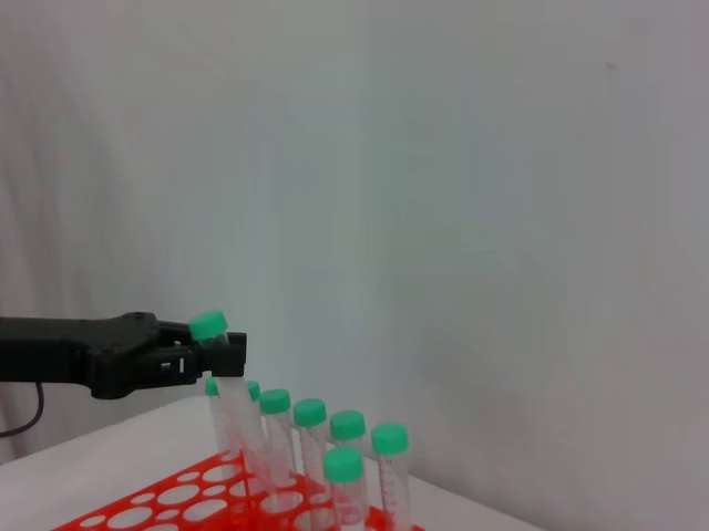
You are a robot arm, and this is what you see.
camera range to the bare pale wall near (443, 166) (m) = 0.482
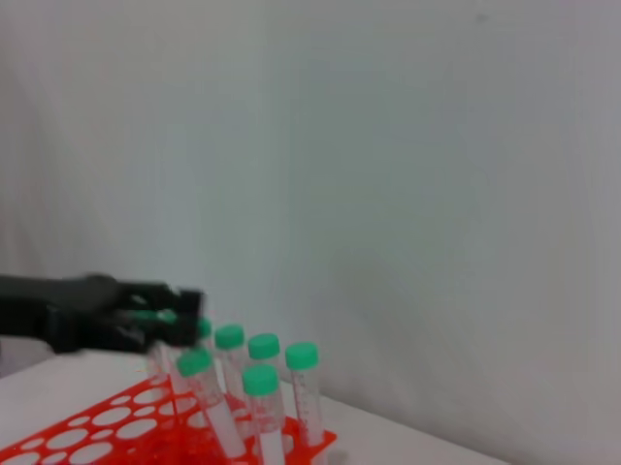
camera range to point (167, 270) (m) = 0.699
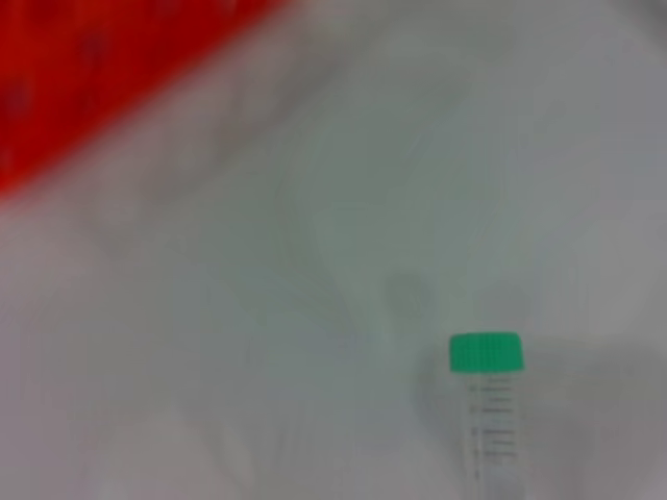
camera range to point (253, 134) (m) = 0.333
